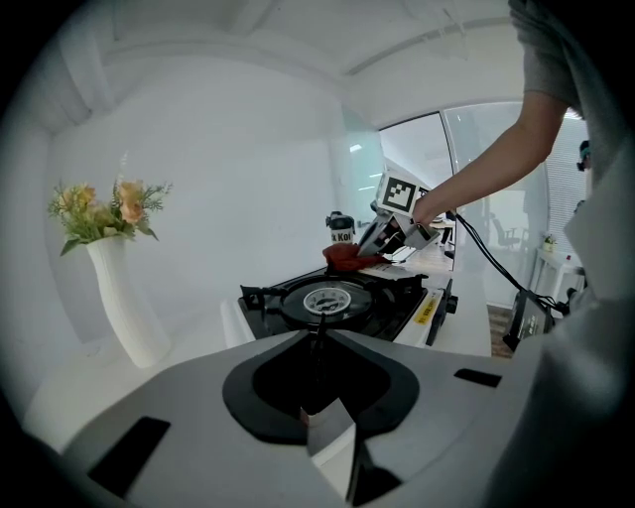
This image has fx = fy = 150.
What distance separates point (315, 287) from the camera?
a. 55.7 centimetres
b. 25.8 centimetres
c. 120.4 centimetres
b.

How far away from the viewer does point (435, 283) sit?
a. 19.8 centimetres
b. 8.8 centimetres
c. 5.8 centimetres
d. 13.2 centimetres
a.

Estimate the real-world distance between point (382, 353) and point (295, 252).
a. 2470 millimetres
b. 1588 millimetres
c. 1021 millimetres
c.

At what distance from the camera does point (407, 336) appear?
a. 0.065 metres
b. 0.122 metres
b.

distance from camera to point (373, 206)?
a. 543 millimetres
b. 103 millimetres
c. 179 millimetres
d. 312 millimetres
d.

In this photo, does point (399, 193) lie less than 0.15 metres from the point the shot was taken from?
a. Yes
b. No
b.

